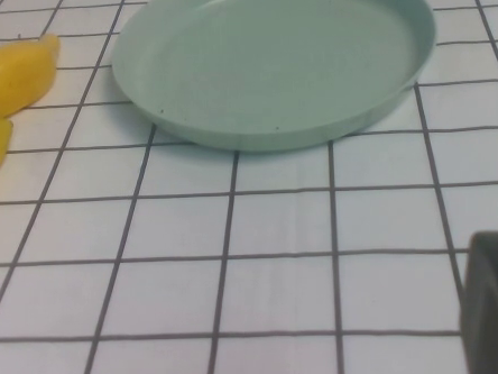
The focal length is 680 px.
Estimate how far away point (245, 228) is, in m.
0.32
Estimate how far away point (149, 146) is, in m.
0.37
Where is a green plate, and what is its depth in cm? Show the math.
Pixel: (275, 55)
Endpoints: (113, 69), (435, 42)
Size in pixels = sqrt((435 - 113)^2 + (69 - 42)^2) = 323 px
Actual size: about 18.9 cm
Distance from the camera = focal length * actual size / size in pixels = 680 * 18.9 / 323 = 39.8 cm
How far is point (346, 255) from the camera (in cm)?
29.9
